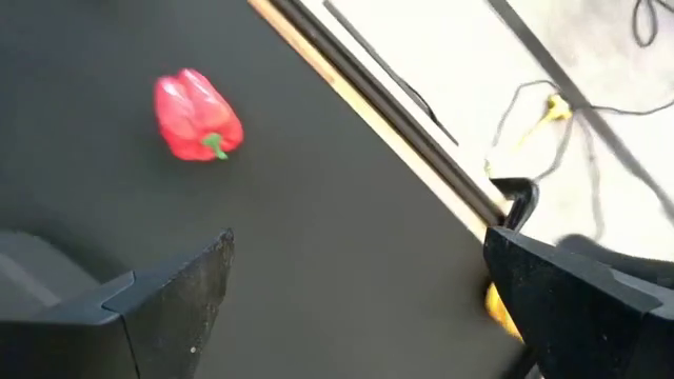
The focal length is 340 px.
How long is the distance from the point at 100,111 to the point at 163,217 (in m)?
0.12

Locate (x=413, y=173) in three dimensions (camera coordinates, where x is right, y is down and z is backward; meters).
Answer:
(0.091, -0.020, -0.402)

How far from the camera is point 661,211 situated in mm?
1612

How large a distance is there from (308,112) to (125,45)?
7.74 inches

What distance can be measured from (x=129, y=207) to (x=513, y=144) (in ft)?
4.80

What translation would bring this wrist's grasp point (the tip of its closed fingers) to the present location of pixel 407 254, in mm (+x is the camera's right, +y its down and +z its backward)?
(72, 56, -287)

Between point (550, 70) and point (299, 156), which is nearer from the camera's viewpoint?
point (299, 156)

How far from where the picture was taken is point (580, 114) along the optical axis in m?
1.53

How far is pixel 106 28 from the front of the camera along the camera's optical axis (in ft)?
1.13

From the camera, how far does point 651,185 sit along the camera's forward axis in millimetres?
1603

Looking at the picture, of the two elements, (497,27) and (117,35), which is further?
(497,27)

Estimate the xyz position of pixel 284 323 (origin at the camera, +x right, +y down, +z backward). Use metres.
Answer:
(-0.054, 0.142, -0.362)

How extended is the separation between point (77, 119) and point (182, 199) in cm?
12.6

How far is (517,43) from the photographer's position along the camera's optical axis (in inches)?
58.09

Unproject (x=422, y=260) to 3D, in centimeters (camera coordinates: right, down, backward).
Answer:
(10.2, 8.2, -40.0)

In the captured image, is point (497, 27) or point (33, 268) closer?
point (33, 268)

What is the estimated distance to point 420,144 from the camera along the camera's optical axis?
392mm

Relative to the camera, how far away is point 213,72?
1.187 feet

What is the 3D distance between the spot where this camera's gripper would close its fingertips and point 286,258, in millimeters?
270

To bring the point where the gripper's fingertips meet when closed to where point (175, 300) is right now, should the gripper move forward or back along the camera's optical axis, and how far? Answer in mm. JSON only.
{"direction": "back", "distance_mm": 35}

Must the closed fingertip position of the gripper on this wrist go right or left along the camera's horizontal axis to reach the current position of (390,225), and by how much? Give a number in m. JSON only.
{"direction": "right", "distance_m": 0.052}

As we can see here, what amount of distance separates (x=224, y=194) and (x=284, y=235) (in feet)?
0.25

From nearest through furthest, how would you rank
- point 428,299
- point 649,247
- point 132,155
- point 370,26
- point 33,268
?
1. point 33,268
2. point 132,155
3. point 428,299
4. point 370,26
5. point 649,247

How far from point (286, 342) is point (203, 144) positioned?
8.65 inches

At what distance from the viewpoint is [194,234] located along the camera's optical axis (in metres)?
0.35

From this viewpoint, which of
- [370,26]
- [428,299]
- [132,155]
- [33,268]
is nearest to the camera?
[33,268]

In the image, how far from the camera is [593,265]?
3.07 inches
